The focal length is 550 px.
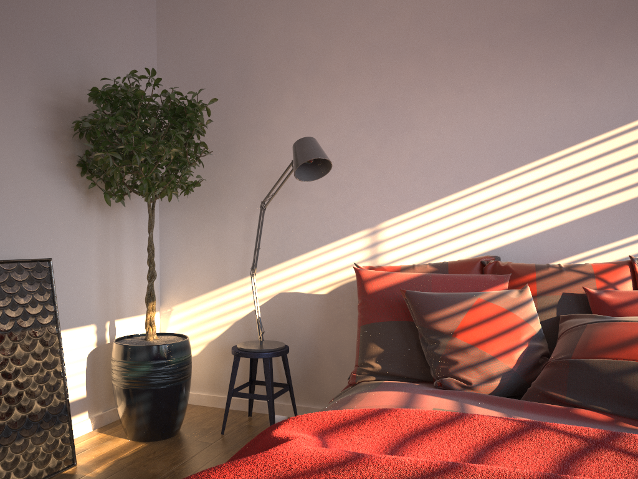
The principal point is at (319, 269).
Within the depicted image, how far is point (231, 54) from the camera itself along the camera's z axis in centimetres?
348

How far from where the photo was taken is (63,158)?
9.73 ft

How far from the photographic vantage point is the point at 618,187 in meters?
2.76

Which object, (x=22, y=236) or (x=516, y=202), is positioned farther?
(x=516, y=202)

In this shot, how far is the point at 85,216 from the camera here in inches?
123

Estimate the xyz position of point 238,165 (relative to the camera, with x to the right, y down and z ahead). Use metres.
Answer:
(-0.51, -0.66, 3.51)

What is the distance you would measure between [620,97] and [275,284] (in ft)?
6.99

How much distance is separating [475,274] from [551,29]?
1.34 meters

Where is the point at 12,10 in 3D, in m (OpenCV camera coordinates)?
(-1.48, -1.25, 2.66)

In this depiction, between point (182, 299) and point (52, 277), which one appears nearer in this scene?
point (52, 277)

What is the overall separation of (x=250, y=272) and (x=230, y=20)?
1587 mm

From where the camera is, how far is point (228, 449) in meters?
2.91

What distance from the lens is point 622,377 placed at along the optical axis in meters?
1.83

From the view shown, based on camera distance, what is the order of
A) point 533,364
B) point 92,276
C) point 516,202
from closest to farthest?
1. point 533,364
2. point 516,202
3. point 92,276

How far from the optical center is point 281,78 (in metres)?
3.37

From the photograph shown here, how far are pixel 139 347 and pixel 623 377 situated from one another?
2.25 meters

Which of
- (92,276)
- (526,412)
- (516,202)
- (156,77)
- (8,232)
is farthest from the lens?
(156,77)

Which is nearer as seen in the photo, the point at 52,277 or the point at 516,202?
the point at 52,277

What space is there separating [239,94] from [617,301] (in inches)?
96.1

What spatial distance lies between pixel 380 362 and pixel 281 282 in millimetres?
1188

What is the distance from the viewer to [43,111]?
2.84 meters

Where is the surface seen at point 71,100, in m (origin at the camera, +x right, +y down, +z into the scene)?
(-1.35, -0.92, 3.01)

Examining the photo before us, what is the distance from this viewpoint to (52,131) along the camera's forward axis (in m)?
2.89
